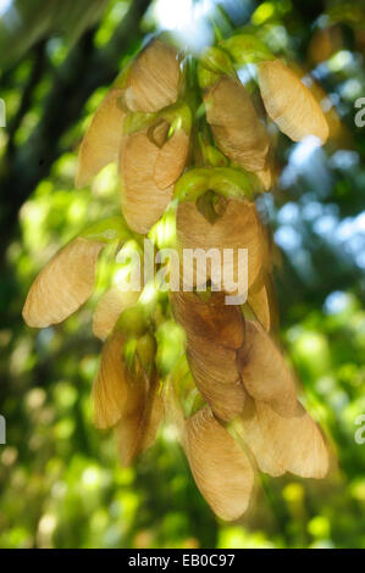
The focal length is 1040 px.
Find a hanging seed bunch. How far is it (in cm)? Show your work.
Position in the image: (210, 206)
Endpoints: (173, 49), (221, 517)
Apparent size = √((221 - 173)² + (517 - 49)²) = 470 px
Real size ≈ 12.6 cm
Depth = focal length × real size / apparent size = 1040 × 12.6 / 470 = 27.9 cm
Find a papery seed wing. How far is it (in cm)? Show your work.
Position in the image: (219, 466)
Endpoints: (197, 412), (238, 517)
Apparent size = √((238 - 197)² + (517 - 412)²) = 113 px
Real size ≈ 3.0 cm
Depth = focal length × real size / apparent size = 1040 × 3.0 / 113 = 27.6 cm
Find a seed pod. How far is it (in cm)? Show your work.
Position in the image: (213, 349)
Endpoints: (195, 294), (231, 418)
Apparent size = √((231 - 195)² + (418 - 294)²) = 129 px
Real size ≈ 3.3 cm
Depth = focal length × real size / apparent size = 1040 × 3.3 / 129 = 26.6 cm
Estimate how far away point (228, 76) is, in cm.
28.3
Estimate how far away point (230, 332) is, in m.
0.264
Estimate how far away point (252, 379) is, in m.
0.271
